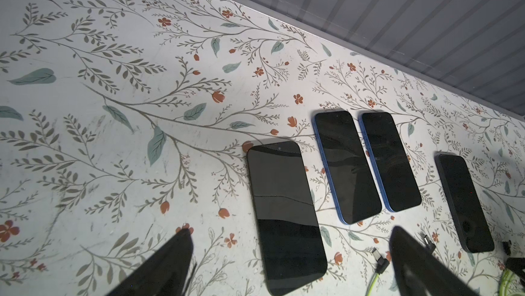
open gripper how much for the black phone near (x=288, y=229), in centimeters? Digits only.
7.1

